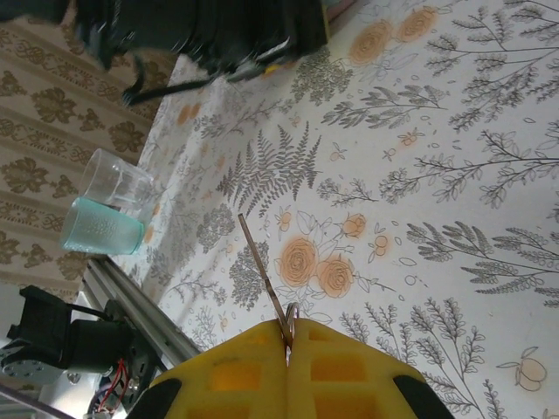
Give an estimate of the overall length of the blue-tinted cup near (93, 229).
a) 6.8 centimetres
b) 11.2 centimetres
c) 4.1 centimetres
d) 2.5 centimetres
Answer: b)
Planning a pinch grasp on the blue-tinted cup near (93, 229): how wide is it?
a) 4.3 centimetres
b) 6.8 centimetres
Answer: b)
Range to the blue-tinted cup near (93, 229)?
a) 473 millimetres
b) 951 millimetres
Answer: a)
